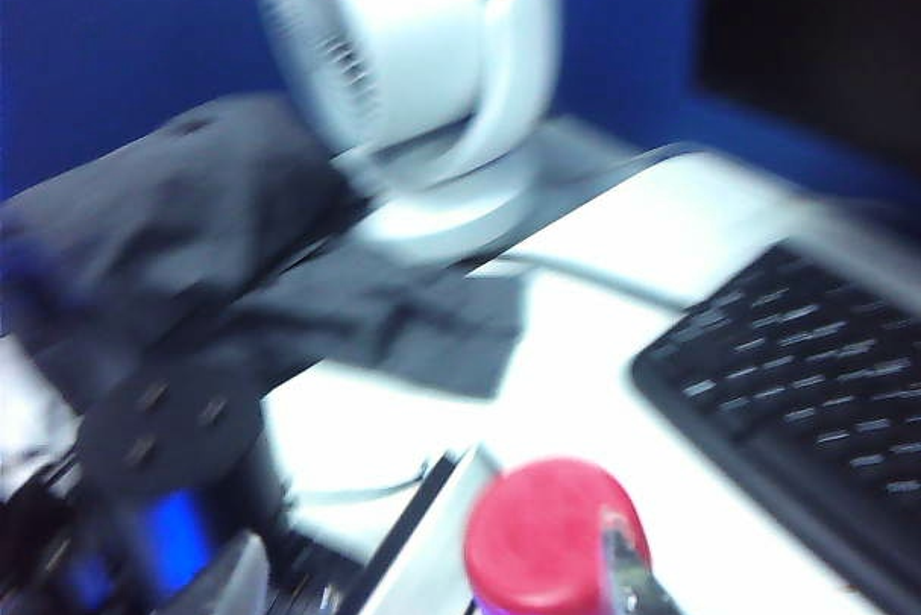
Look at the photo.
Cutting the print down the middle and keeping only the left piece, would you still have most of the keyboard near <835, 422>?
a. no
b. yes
a
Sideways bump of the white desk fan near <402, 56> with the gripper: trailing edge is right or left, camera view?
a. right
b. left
a
